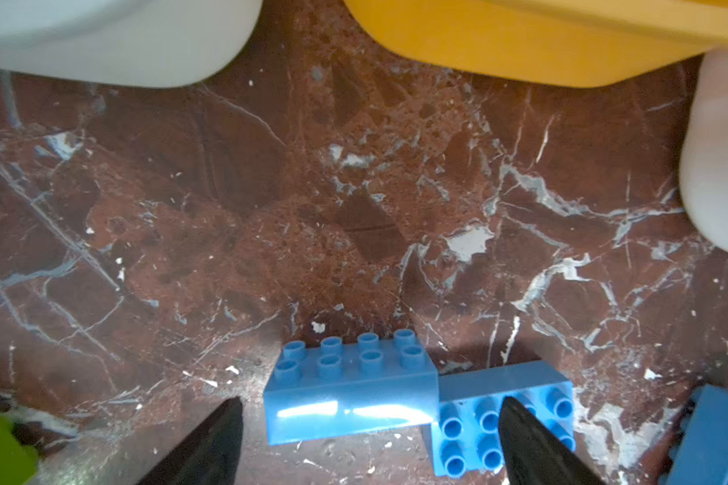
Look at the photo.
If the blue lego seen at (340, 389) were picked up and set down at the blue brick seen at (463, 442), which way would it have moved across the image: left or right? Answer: right
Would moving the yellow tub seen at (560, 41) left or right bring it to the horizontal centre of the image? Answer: left
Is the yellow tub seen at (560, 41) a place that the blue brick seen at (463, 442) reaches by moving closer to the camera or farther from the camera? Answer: closer
